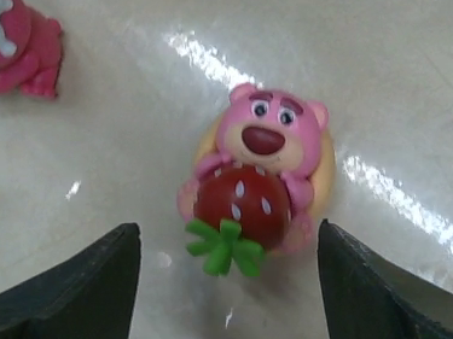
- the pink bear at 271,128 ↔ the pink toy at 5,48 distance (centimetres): 10
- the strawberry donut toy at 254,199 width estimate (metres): 0.05
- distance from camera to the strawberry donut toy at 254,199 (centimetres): 14
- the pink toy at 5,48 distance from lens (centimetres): 17
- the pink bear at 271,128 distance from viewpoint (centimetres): 16
